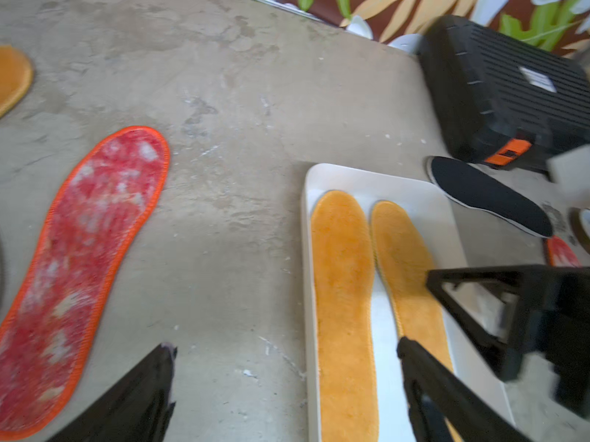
From the lens, the spot at pixel (455, 86) is about 40.4 cm away.
The spot at pixel (141, 181) has a depth from the camera of 23.3 cm.
When the spot at pixel (423, 244) and the spot at pixel (300, 333) are compared by camera distance, the farther is the spot at pixel (423, 244).
